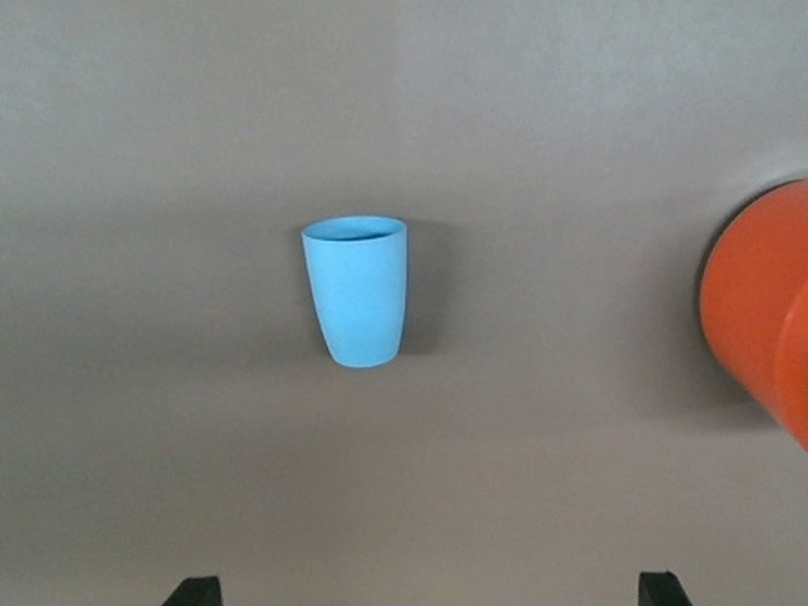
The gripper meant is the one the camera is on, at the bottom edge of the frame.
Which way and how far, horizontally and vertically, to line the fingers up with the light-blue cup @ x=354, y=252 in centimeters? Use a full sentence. To point right at the light-blue cup @ x=354, y=252, I need to shift 7.6 centimetres to the left and 7.3 centimetres up.
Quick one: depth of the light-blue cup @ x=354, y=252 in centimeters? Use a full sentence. The light-blue cup @ x=354, y=252 has a depth from the camera of 51.3 centimetres.
